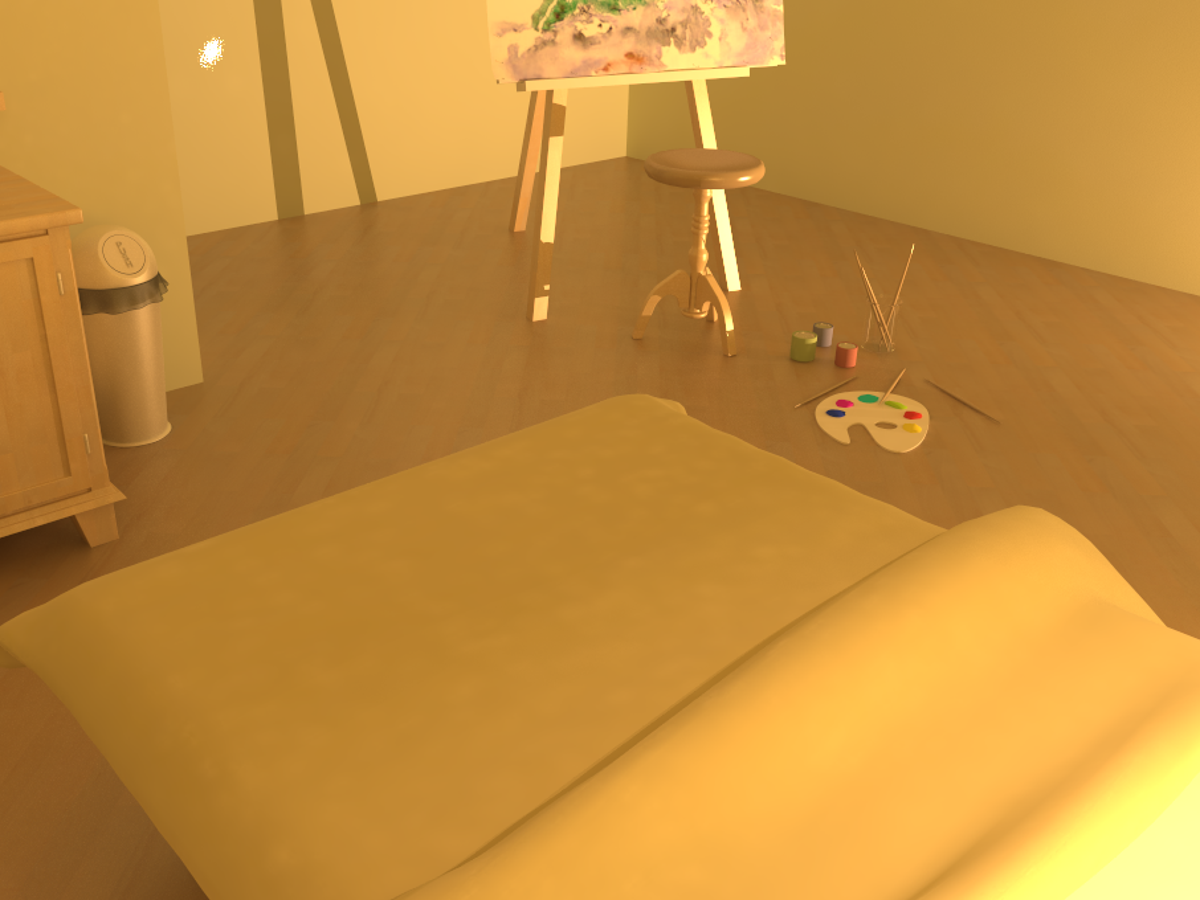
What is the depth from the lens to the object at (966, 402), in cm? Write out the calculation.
Edges: (925, 380), (999, 422)
Real size parallel to the image plane ≈ 23.3 cm
Size in pixels = √((999 - 925)² + (422 - 380)²) = 85 px
Focal length ≈ 1170 px
Distance from the camera = focal length × real size / size in pixels = 1170 × 23.3 / 85 = 320.7 cm
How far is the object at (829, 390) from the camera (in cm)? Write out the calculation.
Edges: (794, 407), (856, 377)
Real size parallel to the image plane ≈ 18.9 cm
Size in pixels = √((856 - 794)² + (407 - 377)²) = 69 px
Distance from the camera = focal length × real size / size in pixels = 1170 × 18.9 / 69 = 320.5 cm
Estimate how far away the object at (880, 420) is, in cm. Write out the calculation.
Edges: (815, 409), (928, 428)
Real size parallel to the image plane ≈ 30.2 cm
Size in pixels = √((928 - 815)² + (428 - 409)²) = 115 px
Distance from the camera = focal length × real size / size in pixels = 1170 × 30.2 / 115 = 307.3 cm
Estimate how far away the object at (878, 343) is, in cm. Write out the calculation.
Edges: (892, 307), (892, 353)
Real size parallel to the image plane ≈ 13.9 cm
Size in pixels = 353 - 307 = 46 px
Distance from the camera = focal length × real size / size in pixels = 1170 × 13.9 / 46 = 353.5 cm
